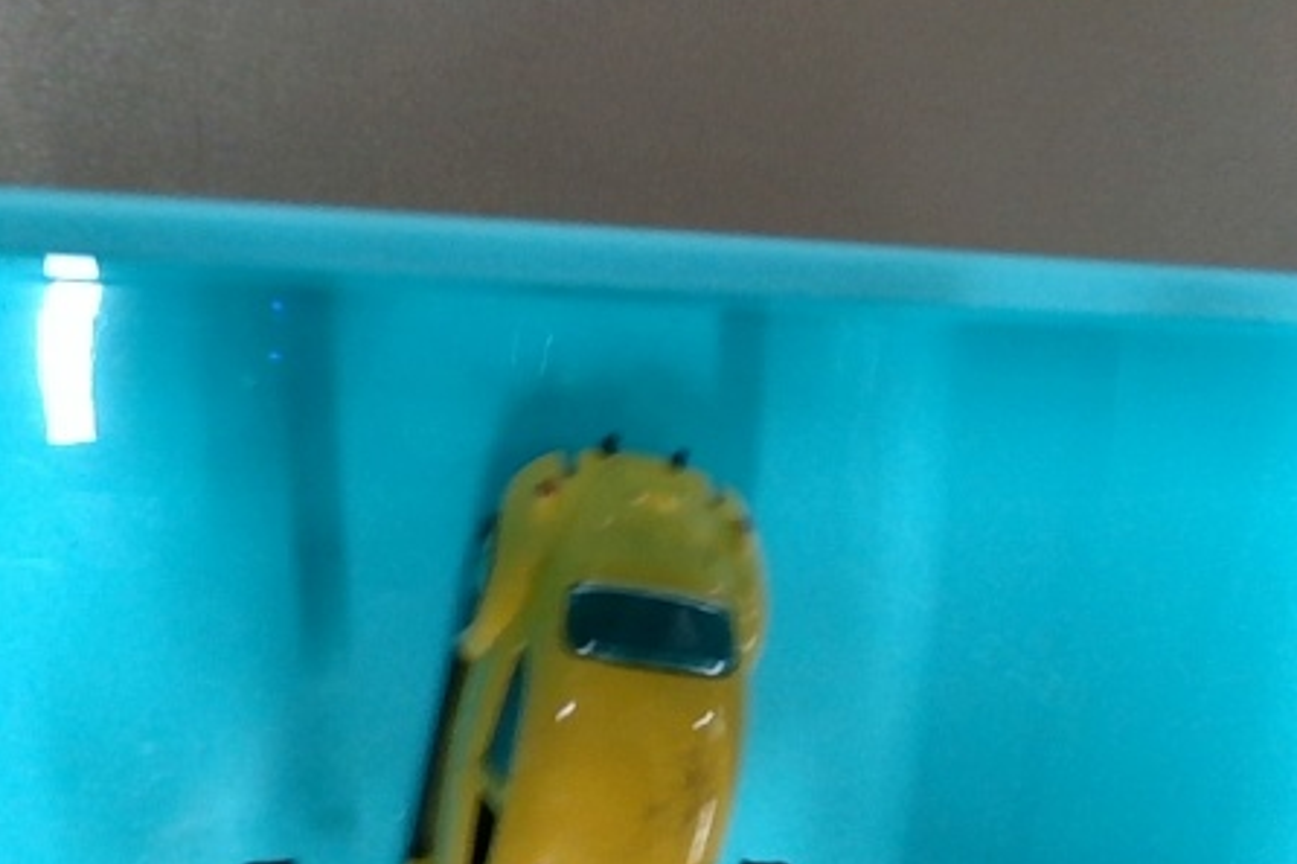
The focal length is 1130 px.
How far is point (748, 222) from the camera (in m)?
0.182
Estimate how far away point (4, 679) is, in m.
0.170
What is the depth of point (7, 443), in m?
0.161
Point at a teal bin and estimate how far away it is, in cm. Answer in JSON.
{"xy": [1103, 653], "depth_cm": 21.5}
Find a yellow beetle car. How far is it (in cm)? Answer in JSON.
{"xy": [585, 769], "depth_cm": 15.8}
